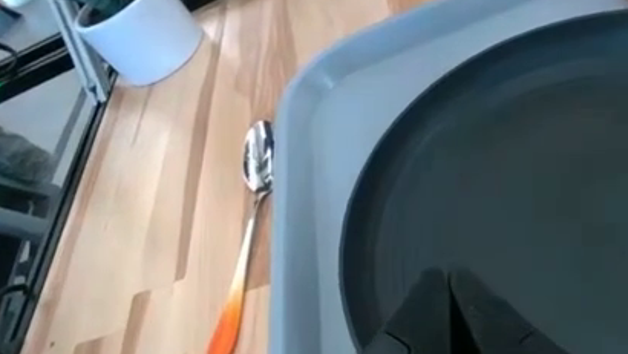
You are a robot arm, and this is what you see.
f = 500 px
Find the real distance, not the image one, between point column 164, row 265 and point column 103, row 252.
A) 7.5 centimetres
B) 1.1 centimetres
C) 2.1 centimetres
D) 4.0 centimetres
A
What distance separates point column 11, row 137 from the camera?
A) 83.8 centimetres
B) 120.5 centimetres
B
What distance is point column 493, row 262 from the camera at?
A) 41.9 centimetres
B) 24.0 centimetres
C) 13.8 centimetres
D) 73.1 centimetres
B
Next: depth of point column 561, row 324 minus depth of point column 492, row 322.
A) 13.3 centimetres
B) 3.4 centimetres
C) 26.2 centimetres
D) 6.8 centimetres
A
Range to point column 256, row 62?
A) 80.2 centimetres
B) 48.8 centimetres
B
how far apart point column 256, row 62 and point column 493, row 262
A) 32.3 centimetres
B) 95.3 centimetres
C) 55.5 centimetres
A
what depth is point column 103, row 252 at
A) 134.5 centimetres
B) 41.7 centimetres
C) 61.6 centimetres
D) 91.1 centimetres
B
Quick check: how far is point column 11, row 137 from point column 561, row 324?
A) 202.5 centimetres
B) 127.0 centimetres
B
